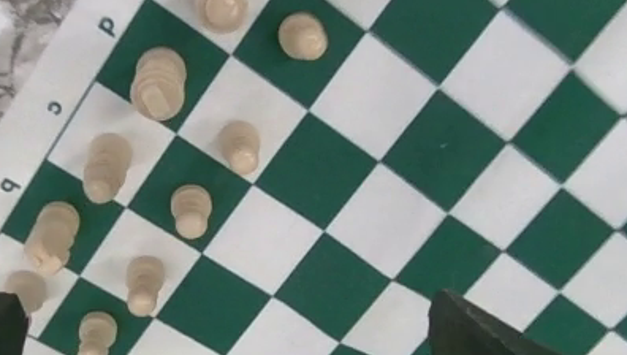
From point (189, 254) to the board near (562, 102) it is 16 centimeters.
The z-distance from the camera to point (323, 313) is 30 centimeters.
Looking through the camera, the board near (562, 102) is about 29 centimeters away.
Point (577, 211) lies at roughly 31 centimeters from the camera.
Taking depth into account, point (602, 156) and point (281, 203) are 14 centimeters apart.
Relative to the camera, point (220, 352) sits at a depth of 30 centimeters.
